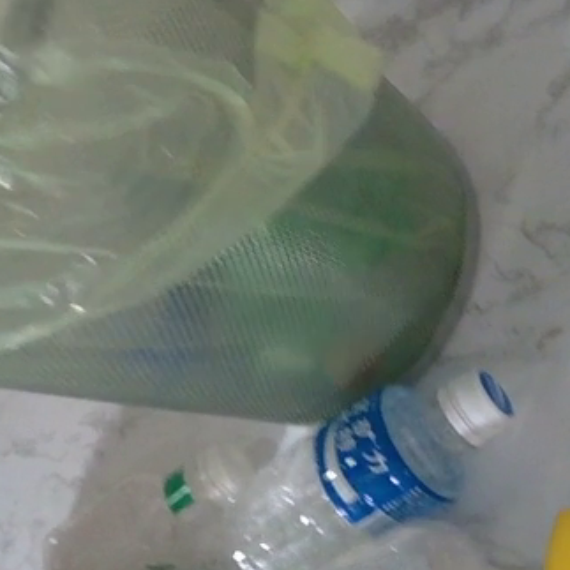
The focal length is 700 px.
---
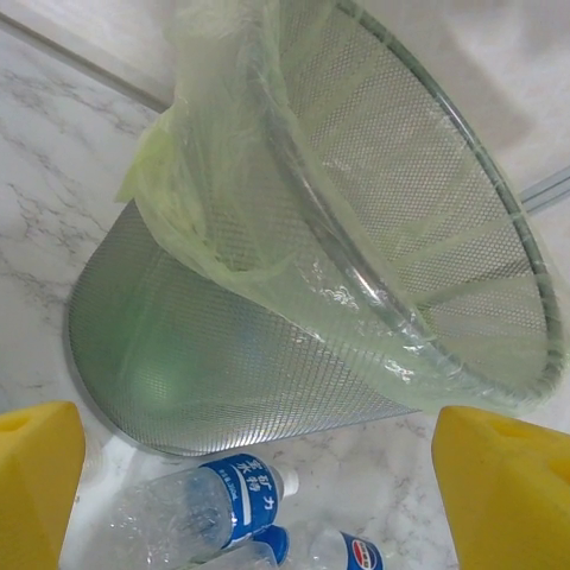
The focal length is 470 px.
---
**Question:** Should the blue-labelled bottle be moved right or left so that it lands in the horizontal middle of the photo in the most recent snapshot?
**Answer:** right

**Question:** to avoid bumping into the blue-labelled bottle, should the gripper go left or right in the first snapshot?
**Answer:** left

